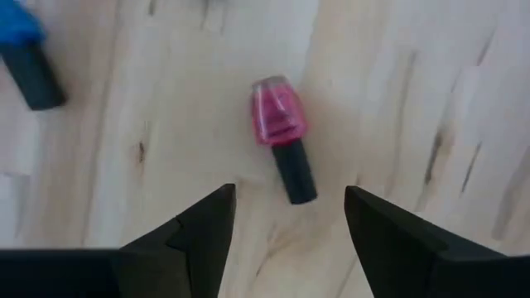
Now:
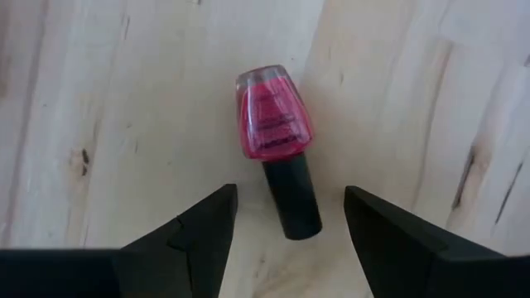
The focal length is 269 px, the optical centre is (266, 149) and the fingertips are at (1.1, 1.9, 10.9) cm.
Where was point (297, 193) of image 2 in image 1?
[297, 169]
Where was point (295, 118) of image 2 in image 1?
[293, 114]
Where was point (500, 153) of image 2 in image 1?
[461, 137]
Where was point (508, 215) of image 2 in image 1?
[472, 186]
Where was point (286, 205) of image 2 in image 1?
[289, 178]
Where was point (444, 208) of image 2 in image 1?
[418, 181]
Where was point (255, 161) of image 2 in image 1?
[265, 146]
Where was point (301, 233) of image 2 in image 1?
[302, 199]
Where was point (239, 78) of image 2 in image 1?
[253, 85]
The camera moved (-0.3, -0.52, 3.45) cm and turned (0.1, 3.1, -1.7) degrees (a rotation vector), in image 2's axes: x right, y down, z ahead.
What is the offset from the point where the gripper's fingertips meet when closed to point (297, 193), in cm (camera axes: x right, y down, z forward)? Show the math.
In image 1: (297, 169)
Lens distortion: small
Corrected for the turn = (297, 169) rotated by (-0.1, -3.1, 1.7) degrees = (282, 170)
Parallax in y = 170 - 193 = -23 px
Pixels from centre = 170 - 149 = 21 px
Depth = (focal length * move down - pixels from centre * move ahead) / parallax = (269 * (-0.52) - 21 * 3.45) / (-23) = (-139.88 - 72.45) / (-23) = -212.33 / (-23) = 9.2 cm
Right of the camera = (x - centre x) * depth / focal length = (297 - 266) * 9.2 / 269 = 1.1 cm
Down from the camera = (y - centre y) * depth / focal length = (193 - 149) * 9.2 / 269 = 1.5 cm
Offset = (right, down, depth) - fingertips = (1.1, 1.5, 9.2) - (1.1, 1.9, 10.9) = (0.0, -0.4, -1.7) cm
Between the fingers? yes
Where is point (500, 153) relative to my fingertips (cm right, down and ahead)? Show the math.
In image 1: (461, 137)
Lens distortion: small
Corrected for the turn = (461, 137) rotated by (-0.1, -3.1, 1.7) degrees = (440, 143)
Parallax in x = 440 - 500 = -60 px
Pixels from centre = 440 - 266 = 174 px
Depth = (focal length * move right - pixels from centre * move ahead) / parallax = (269 * (-0.3) - 174 * 3.45) / (-60) = (-80.7 - 600.3) / (-60) = -681 / (-60) = 11.3 cm
Right of the camera ≈ 10.0 cm
Down from the camera ≈ 0.2 cm
Offset = (right, down, depth) - fingertips = (10.0, 0.2, 11.3) - (1.1, 1.9, 10.9) = (8.9, -1.7, 0.4) cm
Between the fingers? no
